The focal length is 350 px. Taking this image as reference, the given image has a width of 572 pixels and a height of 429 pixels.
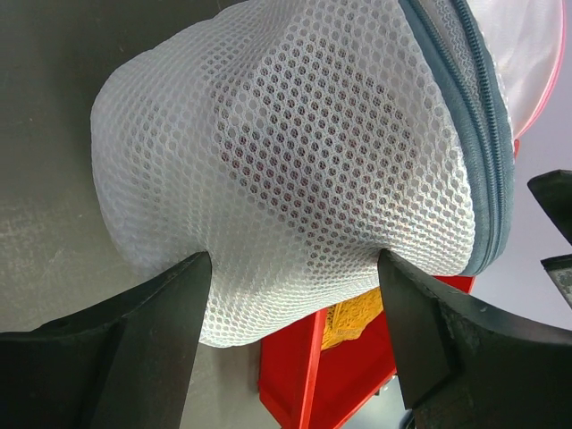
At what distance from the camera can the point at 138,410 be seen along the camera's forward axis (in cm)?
8.2

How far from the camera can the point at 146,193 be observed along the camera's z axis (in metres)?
0.134

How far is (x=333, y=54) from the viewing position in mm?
115

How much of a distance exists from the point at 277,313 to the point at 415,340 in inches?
2.84

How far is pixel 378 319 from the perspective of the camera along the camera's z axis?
52.7 cm

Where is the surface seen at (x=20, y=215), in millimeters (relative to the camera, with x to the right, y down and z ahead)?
(-137, 0, 175)

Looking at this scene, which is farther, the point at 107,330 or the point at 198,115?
the point at 198,115

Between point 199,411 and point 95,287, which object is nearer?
point 95,287

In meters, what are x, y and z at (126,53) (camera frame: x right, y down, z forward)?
(-0.087, -0.086, 0.183)

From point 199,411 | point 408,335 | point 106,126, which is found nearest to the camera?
point 408,335

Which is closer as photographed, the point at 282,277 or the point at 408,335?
the point at 408,335

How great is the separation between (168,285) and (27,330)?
0.153 m

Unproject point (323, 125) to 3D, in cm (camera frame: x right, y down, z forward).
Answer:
(1.1, -3.0, 11.8)

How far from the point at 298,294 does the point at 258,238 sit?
1.33 inches

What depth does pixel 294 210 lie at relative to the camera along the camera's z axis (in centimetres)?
12.5

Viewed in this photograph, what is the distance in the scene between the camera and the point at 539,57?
0.317 metres

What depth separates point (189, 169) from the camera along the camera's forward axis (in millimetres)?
125

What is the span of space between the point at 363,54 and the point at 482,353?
0.307 ft

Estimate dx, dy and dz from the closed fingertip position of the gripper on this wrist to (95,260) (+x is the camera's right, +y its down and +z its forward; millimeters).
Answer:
(-119, 8, 60)

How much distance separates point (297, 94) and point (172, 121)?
0.149ft

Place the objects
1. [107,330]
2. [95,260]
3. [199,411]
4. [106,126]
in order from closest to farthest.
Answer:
[107,330], [106,126], [95,260], [199,411]

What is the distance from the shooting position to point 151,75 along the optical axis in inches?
5.20

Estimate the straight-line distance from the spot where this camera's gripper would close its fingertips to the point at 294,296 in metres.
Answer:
0.017

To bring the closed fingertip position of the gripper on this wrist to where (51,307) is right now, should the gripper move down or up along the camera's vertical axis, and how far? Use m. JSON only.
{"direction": "down", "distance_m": 0.034}

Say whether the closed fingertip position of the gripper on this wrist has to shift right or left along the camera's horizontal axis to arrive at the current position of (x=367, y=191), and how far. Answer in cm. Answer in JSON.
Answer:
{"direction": "right", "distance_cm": 2.6}

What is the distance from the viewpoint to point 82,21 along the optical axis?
16.5 cm

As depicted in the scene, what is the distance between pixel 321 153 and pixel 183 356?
0.081m
